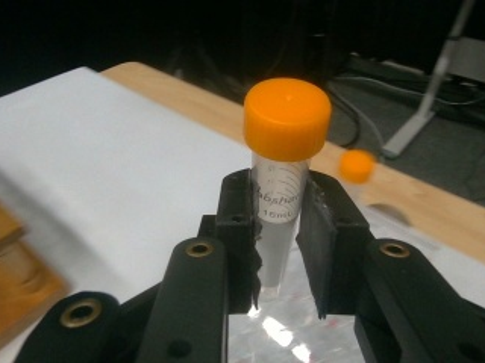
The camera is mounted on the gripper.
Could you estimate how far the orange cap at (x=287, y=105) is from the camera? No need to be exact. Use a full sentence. Relative to the camera, the orange cap at (x=287, y=105) sits at a depth of 6 cm.
